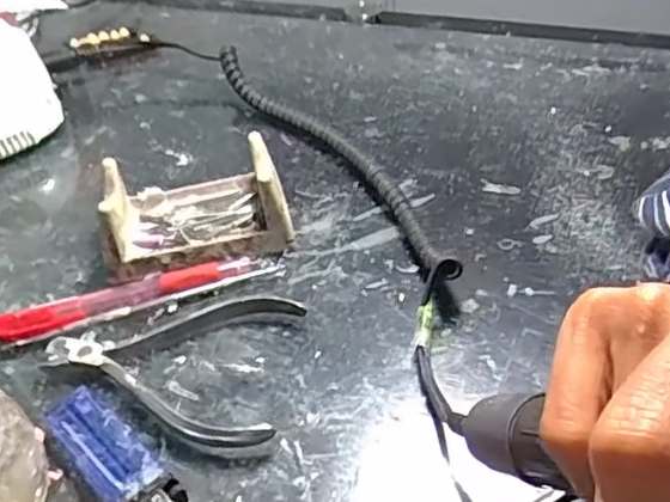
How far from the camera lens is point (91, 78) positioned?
570 mm

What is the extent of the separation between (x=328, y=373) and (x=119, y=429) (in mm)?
92

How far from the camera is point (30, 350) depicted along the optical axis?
0.35m

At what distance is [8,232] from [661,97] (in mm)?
425

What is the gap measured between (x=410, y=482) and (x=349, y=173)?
210 mm

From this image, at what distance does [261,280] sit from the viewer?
378mm

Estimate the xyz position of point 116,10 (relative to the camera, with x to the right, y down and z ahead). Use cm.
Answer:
(-19.9, -22.0, 66.8)

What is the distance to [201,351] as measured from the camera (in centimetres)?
34.5

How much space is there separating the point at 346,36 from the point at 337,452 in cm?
39.2

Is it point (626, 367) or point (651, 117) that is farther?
point (651, 117)

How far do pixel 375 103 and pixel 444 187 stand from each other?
0.11 metres

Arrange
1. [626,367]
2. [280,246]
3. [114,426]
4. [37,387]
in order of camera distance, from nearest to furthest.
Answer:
[626,367] < [114,426] < [37,387] < [280,246]

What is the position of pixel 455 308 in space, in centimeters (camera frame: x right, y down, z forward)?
(5.9, 2.9, 35.3)

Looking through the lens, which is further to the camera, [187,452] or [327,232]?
[327,232]

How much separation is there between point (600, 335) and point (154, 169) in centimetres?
35.4

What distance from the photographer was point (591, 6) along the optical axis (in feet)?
4.12

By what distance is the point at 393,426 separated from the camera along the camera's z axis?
306 millimetres

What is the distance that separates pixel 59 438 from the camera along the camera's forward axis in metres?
0.30

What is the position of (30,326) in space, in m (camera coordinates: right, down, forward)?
(-0.148, 0.037, 0.358)

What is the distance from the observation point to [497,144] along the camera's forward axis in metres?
0.46

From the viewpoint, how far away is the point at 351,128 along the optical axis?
48.6cm

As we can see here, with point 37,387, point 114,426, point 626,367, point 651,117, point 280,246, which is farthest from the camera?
point 651,117

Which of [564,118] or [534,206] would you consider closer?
[534,206]
